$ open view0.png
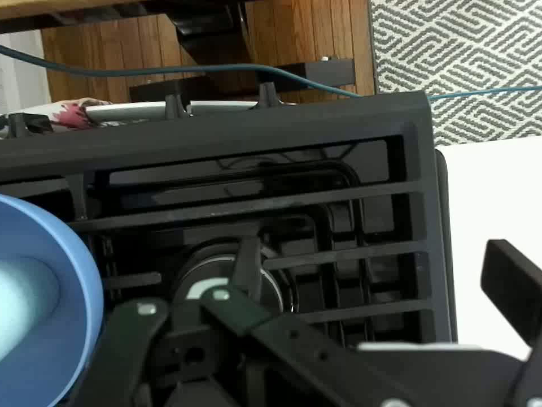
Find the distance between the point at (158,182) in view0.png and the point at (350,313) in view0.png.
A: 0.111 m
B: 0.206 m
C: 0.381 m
B: 0.206 m
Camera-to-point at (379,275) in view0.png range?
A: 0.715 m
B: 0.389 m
B: 0.389 m
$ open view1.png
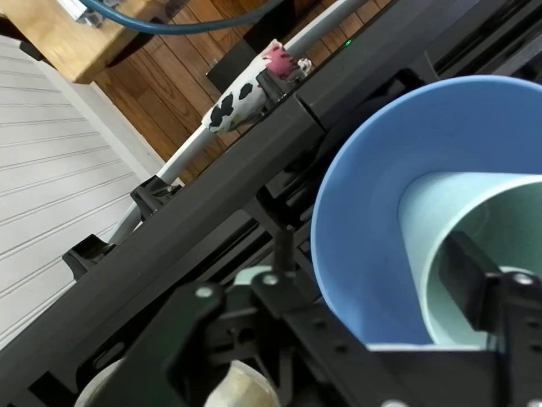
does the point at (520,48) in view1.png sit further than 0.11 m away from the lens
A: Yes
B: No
A: Yes
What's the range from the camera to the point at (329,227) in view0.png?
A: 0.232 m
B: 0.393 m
B: 0.393 m
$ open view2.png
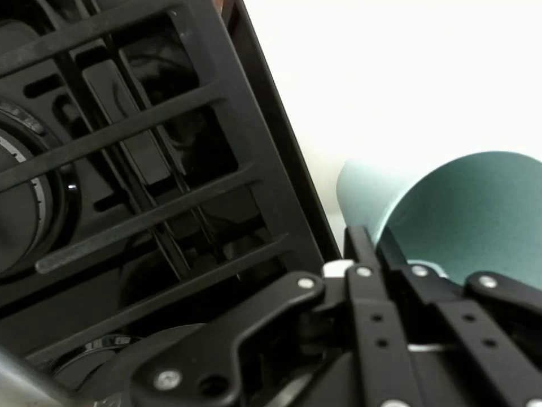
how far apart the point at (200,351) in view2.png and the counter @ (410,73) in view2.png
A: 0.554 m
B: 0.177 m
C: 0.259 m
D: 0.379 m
C: 0.259 m
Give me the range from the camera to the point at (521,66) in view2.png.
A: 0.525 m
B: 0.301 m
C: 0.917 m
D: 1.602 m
B: 0.301 m
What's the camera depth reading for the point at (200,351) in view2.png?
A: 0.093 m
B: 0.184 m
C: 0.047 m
A: 0.093 m
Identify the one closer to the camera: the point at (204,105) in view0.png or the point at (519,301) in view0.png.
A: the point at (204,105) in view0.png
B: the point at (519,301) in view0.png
B: the point at (519,301) in view0.png
